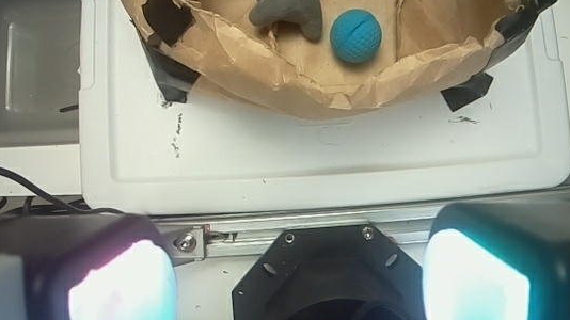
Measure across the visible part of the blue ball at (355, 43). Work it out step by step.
Physical size ≈ 4.1 cm
Edges: (355, 10), (355, 64)
Size in the image = 64 − 10 = 54 px
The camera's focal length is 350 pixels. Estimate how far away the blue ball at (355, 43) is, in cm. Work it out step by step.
Depth = focal length × physical size / size in the image = 350 × 4.1 / 54 = 26.6 cm
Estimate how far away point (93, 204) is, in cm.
28.6
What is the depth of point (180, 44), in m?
0.185
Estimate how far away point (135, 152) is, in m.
0.290
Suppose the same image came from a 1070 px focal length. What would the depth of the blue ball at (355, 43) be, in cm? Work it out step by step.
Depth = focal length × physical size / size in the image = 1070 × 4.1 / 54 = 81.2 cm
